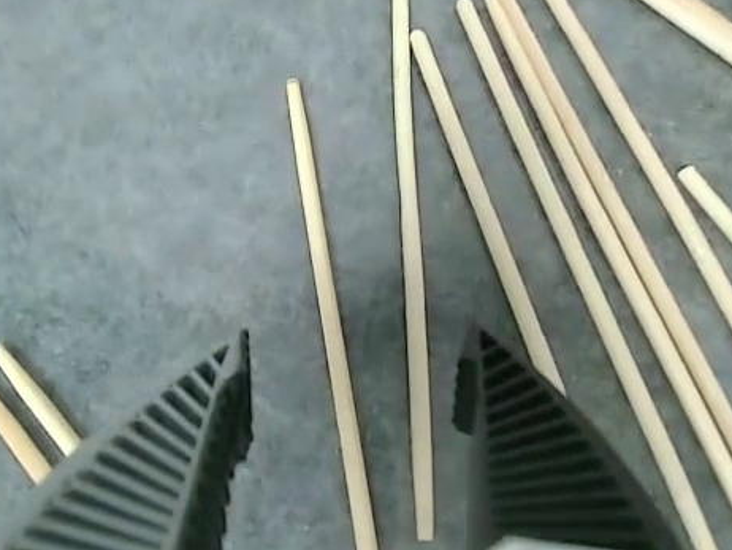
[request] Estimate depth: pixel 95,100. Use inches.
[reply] about 9 inches
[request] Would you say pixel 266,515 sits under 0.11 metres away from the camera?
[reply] no
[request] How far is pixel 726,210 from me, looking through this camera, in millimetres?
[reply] about 232 millimetres
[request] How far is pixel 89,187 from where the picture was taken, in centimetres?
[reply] about 22 centimetres
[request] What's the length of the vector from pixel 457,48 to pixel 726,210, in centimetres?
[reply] about 10 centimetres
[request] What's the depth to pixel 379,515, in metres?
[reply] about 0.21 metres
